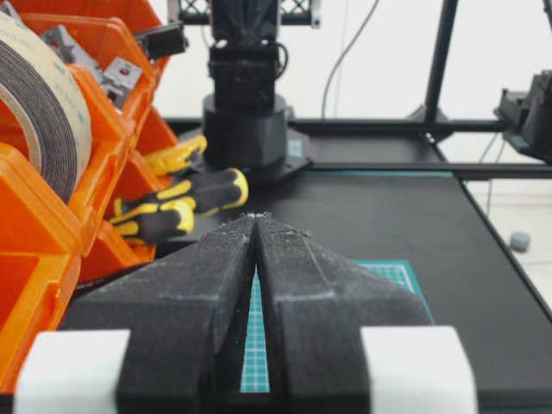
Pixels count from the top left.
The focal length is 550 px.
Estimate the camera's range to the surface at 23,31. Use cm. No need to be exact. Around 23 cm.
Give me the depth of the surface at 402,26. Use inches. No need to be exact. Around 73 in.
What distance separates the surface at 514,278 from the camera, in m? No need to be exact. Estimated at 0.62 m.
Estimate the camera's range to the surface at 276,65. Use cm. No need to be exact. It's roughly 78 cm from the lens.
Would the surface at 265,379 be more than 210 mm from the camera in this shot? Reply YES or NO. YES
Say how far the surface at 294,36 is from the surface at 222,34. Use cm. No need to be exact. Straight line: 118 cm.
